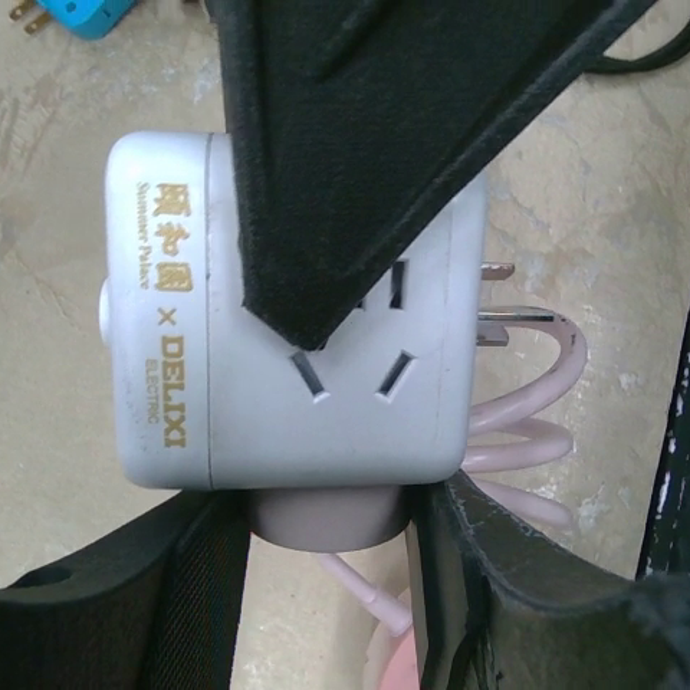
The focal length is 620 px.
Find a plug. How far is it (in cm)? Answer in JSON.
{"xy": [247, 413], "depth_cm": 9.7}
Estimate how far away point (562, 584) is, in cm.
6.9
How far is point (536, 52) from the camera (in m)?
0.068
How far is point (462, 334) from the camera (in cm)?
10.1
